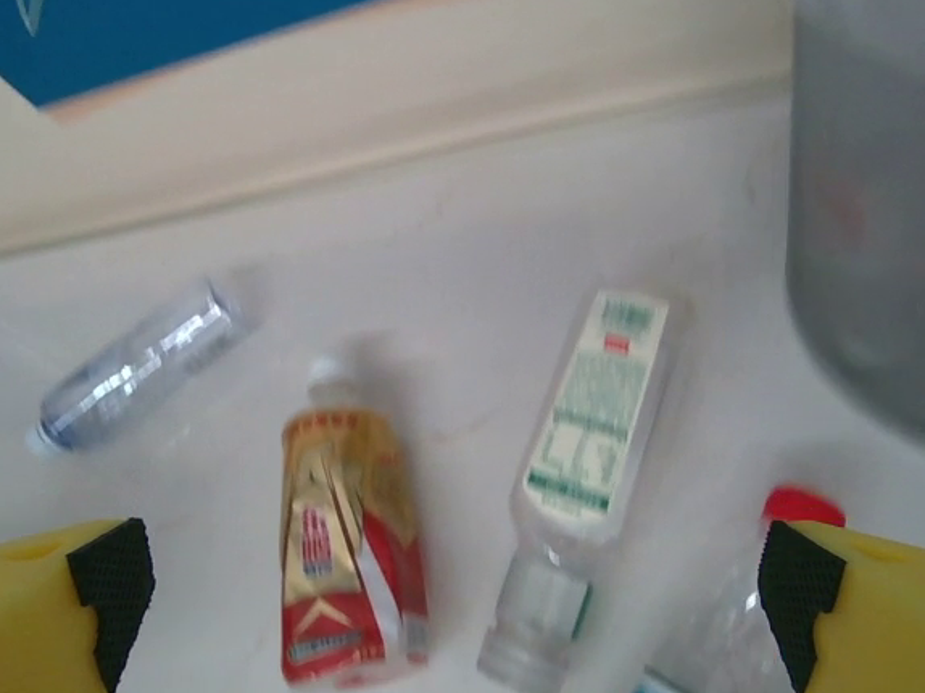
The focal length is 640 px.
The distance from the fingertips to the orange-red bottle seen at x=345, y=545 is 245 mm.
The left/right displacement of the green-white bottle seen at x=590, y=424 relative to the tool tip is 65 mm to the right.
Counting only the direction the gripper points, the green-white bottle seen at x=590, y=424 is ahead of the jaw tips by 180 mm.
